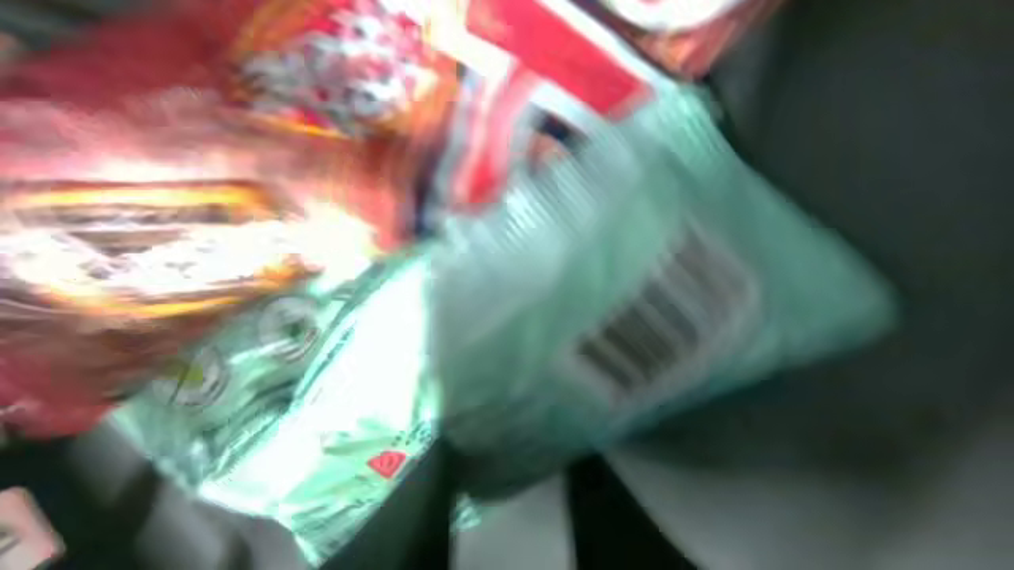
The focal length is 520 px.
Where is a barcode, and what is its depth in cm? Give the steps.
Location: (667, 330)
Opposite edges: (639, 291), (703, 355)
Apparent size = sqrt((703 - 639)^2 + (355 - 291)^2) = 91 px
True size ≈ 1.6 cm
Depth = focal length * true size / apparent size = 520 * 1.6 / 91 = 9.1 cm
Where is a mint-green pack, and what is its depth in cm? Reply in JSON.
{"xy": [642, 284], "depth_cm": 9.1}
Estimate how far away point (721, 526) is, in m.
0.101
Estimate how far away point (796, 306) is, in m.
0.090
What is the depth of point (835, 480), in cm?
9.5
